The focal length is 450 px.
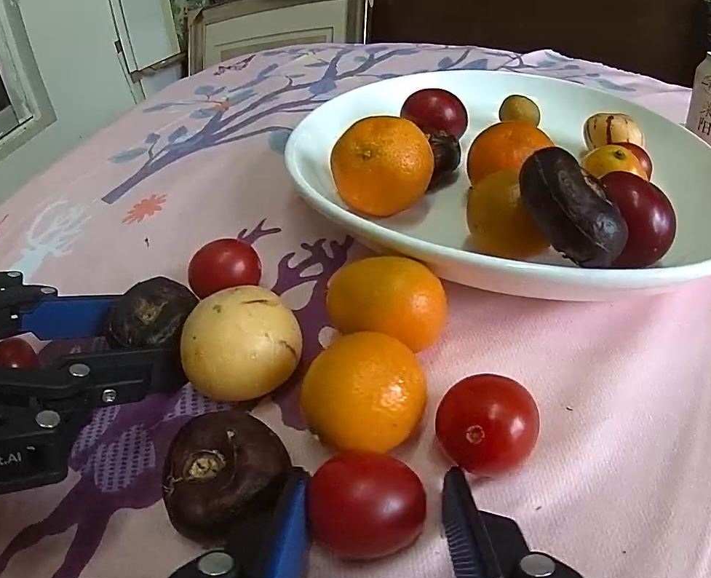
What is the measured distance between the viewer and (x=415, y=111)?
0.249 meters

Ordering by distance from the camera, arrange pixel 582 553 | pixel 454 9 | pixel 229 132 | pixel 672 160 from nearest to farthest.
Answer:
pixel 582 553, pixel 672 160, pixel 229 132, pixel 454 9

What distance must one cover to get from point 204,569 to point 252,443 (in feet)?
0.166

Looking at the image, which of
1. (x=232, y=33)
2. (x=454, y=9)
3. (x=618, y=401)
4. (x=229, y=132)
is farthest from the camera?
(x=232, y=33)

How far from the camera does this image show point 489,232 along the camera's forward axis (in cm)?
16.5

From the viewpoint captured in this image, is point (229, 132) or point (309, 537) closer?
point (309, 537)

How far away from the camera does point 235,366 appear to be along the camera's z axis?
5.38 inches

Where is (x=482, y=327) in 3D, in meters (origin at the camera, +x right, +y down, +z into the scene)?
(0.047, 0.014, 0.163)

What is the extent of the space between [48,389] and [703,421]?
0.693 feet

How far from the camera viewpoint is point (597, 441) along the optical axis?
12.1cm

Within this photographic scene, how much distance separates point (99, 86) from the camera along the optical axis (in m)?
1.125

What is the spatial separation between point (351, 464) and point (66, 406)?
0.284 ft

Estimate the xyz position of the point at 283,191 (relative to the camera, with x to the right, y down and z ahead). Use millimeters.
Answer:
(-42, -58, 257)

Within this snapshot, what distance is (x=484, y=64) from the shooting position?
1.363 feet

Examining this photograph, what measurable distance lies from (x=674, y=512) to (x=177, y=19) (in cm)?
168.3

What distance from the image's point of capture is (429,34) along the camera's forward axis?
1.007 m

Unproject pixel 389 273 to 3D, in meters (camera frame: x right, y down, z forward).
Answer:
(0.011, -0.005, 0.143)

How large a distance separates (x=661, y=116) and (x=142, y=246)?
346 mm

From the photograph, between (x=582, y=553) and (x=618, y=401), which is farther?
(x=618, y=401)

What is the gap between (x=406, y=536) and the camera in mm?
100

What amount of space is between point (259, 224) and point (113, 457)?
5.44 inches

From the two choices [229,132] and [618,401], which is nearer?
[618,401]

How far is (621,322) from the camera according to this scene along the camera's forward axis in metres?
0.155
